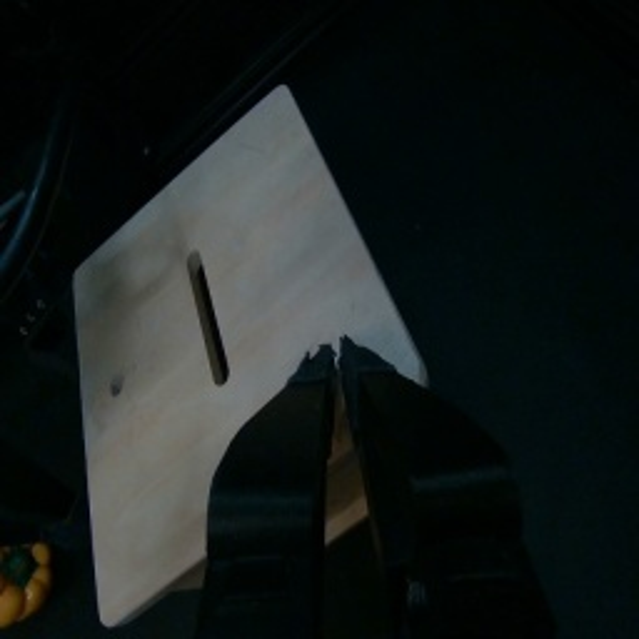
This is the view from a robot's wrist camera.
Estimate depth: the spot at pixel (435, 88). Measure in cm. Format: JSON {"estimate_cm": 31.8}
Who's farther from the camera here, the spot at pixel (173, 220) or the spot at pixel (248, 328)? Format: JSON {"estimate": "spot at pixel (173, 220)"}
Is the spot at pixel (510, 420) nearer than 30 cm to the camera or not? Format: JSON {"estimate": true}
If I'm looking through this camera, how far away is the spot at pixel (600, 208)? Measure in cm. Format: JSON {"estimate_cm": 23.4}
